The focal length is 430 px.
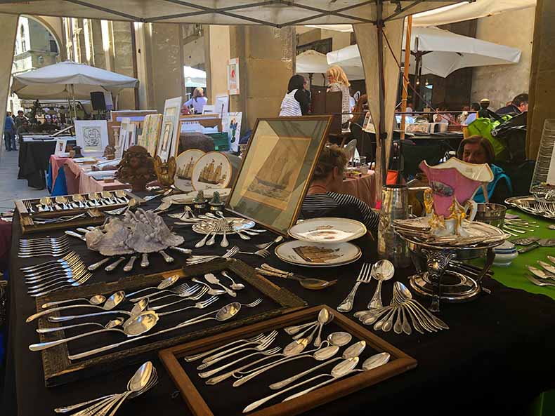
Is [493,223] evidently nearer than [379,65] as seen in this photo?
Yes

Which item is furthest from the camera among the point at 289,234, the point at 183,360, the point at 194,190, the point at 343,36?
the point at 343,36

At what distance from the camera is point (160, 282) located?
1.03 meters

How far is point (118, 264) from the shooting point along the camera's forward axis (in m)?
1.20

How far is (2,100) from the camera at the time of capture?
104 inches

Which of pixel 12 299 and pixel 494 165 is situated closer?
pixel 12 299

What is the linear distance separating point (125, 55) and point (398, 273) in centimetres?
1182

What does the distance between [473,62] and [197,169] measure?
29.8ft

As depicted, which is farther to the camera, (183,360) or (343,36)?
(343,36)

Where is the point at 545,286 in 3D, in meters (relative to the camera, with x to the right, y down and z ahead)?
(0.65, 0.19, 1.05)

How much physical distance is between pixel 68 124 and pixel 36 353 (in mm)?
18058

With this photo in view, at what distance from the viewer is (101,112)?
477 inches

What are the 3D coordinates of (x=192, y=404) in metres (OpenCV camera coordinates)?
(-0.12, 0.27, 0.60)

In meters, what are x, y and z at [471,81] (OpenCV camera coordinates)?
(5.13, -3.35, 11.48)

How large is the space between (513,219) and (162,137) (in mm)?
1983

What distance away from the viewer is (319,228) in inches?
51.1

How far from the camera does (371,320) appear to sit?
0.84 meters

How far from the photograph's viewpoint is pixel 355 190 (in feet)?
10.1

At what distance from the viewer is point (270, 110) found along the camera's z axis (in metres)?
6.34

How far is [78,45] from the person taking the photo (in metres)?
19.7

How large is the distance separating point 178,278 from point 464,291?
65 centimetres

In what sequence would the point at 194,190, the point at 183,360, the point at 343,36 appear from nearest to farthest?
the point at 183,360 < the point at 194,190 < the point at 343,36

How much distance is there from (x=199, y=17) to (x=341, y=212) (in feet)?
7.43
